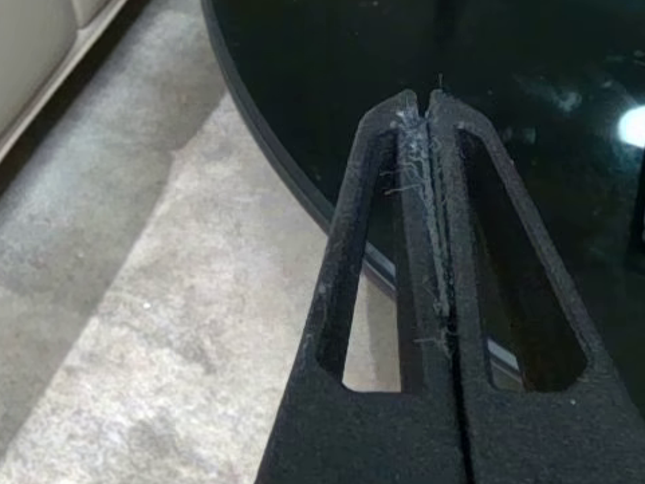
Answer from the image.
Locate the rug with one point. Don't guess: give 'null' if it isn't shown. [52, 373]
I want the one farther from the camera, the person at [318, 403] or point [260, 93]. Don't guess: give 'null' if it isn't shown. null
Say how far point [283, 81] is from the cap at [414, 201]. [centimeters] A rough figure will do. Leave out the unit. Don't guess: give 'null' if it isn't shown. null
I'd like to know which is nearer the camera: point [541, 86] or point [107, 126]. point [541, 86]
